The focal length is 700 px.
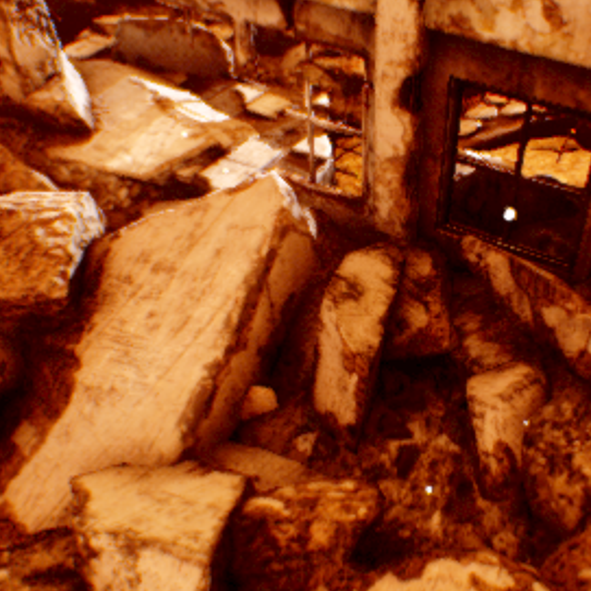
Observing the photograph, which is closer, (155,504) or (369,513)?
(369,513)

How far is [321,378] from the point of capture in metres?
5.77

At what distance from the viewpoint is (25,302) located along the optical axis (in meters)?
6.40

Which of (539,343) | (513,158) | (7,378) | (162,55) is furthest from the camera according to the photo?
(162,55)

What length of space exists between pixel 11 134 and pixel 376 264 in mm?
5128

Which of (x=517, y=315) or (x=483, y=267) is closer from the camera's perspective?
(x=517, y=315)

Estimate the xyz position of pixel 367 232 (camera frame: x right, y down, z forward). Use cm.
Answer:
(77, -64, 706)

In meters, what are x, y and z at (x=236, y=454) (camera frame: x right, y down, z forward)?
(-0.43, 1.30, 5.86)

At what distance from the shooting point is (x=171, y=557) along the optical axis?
4490 millimetres

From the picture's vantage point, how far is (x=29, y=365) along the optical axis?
6520mm

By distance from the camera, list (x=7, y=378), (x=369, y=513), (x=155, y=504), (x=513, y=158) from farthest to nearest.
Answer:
(x=513, y=158) > (x=7, y=378) > (x=155, y=504) > (x=369, y=513)

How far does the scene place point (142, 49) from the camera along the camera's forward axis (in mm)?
10302

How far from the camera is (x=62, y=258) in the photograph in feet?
21.2

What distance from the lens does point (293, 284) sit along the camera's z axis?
20.5 feet

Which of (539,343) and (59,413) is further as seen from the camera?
(59,413)

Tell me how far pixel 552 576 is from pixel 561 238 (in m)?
3.23

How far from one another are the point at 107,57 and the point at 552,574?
9.73 metres

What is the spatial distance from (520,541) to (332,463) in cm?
158

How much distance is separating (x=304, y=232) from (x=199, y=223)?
0.92 metres

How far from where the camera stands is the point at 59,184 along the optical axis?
8590 millimetres

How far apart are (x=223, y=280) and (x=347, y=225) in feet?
5.66

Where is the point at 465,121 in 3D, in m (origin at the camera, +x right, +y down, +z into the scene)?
(2.45, -2.48, 9.64)

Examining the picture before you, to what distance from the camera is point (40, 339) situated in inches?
261
